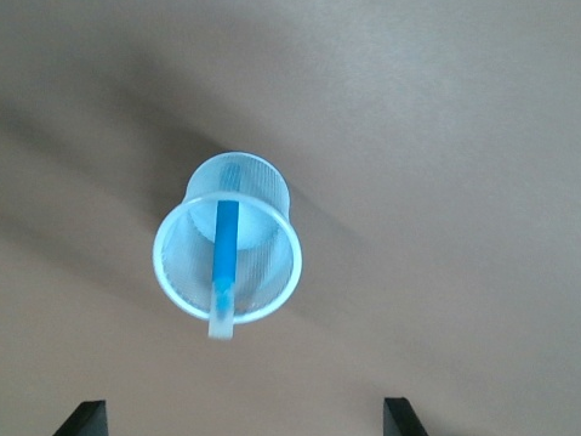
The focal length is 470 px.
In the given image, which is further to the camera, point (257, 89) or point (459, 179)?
point (459, 179)

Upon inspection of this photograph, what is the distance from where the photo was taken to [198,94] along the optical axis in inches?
13.06

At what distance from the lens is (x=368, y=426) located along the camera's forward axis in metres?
0.46

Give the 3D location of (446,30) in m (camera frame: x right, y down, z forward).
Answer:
(0.104, -0.125, 0.321)

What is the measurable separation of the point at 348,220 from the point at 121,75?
0.20 metres

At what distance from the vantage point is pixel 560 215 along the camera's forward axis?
37.5 centimetres

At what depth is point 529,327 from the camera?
0.42m

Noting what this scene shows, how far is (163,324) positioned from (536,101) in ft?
1.13

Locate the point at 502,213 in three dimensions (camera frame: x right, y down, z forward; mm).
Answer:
(167, -4, 373)

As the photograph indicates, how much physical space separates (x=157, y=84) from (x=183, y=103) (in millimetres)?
22

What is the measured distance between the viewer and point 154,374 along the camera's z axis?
1.402 ft

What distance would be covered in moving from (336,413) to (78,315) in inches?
10.17

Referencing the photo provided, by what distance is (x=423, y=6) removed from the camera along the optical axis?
0.32 metres

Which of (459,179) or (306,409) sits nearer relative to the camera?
(459,179)

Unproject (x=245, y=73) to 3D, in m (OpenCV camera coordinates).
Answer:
(-0.031, -0.100, 0.327)

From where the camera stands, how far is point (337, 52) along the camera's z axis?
0.32 metres

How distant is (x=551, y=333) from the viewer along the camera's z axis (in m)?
0.42

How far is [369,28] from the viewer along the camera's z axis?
319 mm

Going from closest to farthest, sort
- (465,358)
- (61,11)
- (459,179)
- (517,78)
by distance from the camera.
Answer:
(61,11)
(517,78)
(459,179)
(465,358)

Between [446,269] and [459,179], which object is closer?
[459,179]

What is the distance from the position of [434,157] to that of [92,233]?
272mm

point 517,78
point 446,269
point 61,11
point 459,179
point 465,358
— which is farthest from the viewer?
point 465,358

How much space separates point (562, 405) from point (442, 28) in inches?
14.63
